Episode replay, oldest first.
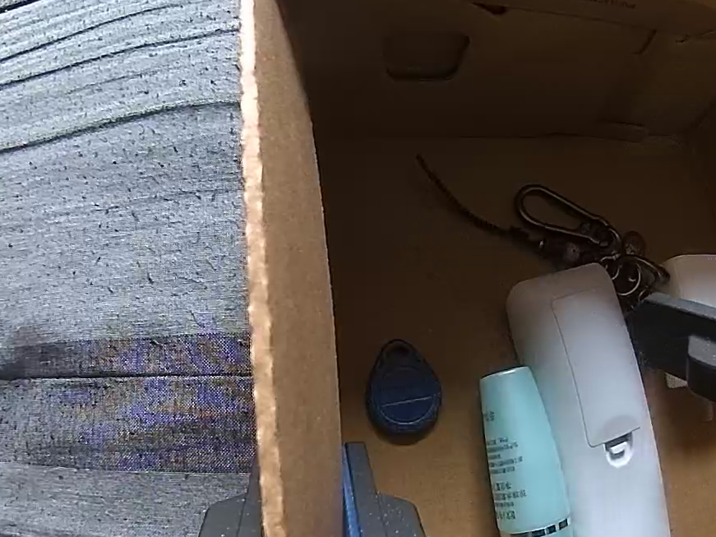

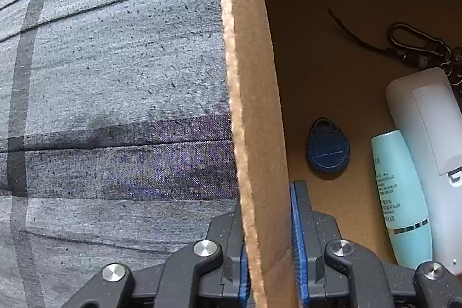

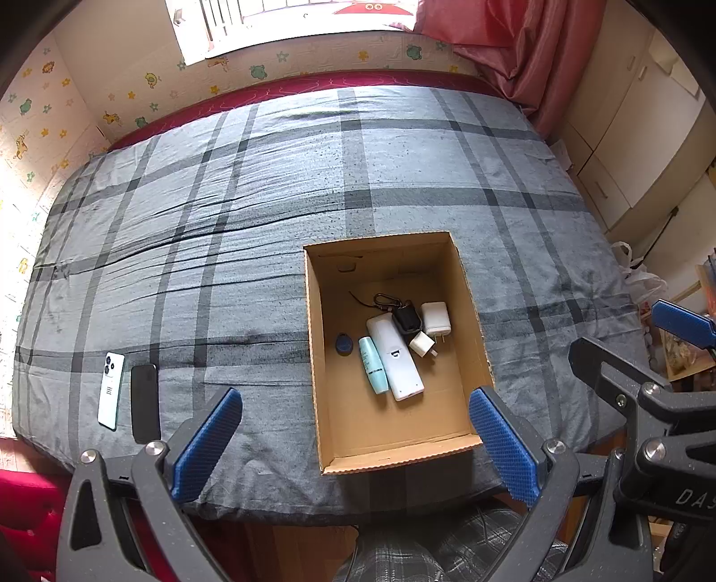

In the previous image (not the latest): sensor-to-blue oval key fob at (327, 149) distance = 176 mm
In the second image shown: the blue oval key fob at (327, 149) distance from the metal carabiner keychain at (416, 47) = 95 mm
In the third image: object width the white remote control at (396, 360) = 44 mm
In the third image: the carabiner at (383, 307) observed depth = 457 mm
